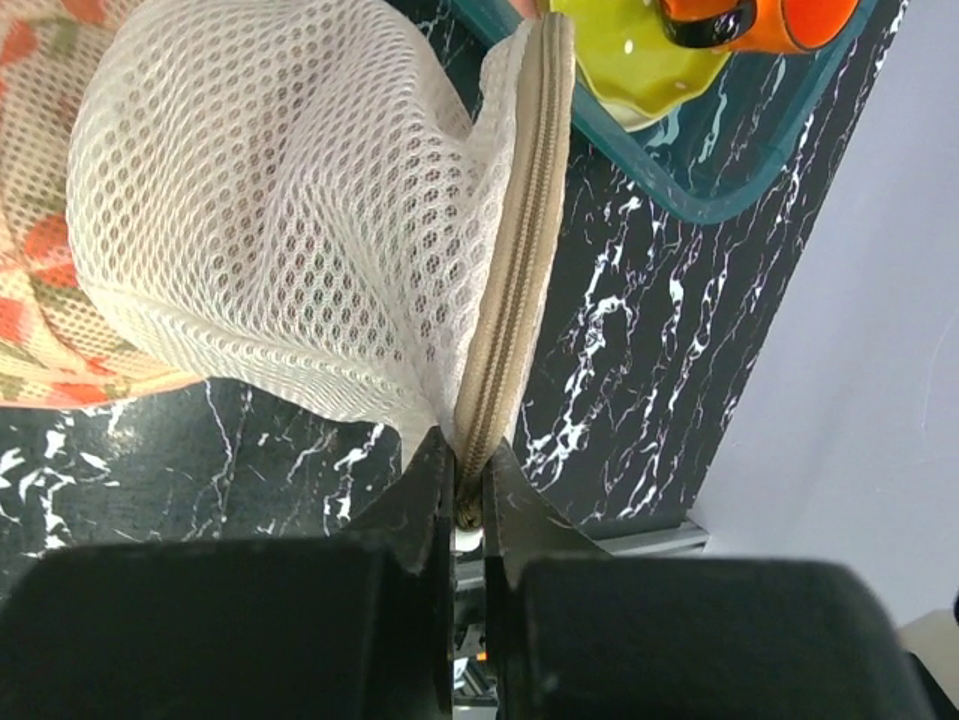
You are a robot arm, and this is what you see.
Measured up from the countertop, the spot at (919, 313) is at 4.1 inches.
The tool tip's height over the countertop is 7.9 inches.
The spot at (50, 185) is 2.3 inches above the countertop.
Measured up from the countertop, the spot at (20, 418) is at 0.0 inches.
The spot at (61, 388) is 1.2 inches above the countertop.
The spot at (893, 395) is 4.6 inches above the countertop.
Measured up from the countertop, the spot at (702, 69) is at 1.1 inches.
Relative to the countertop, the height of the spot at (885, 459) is 5.3 inches.
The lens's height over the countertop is 12.1 inches.
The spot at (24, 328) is 2.0 inches above the countertop.
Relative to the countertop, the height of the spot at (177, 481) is 0.0 inches.
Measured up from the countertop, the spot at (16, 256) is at 2.2 inches.
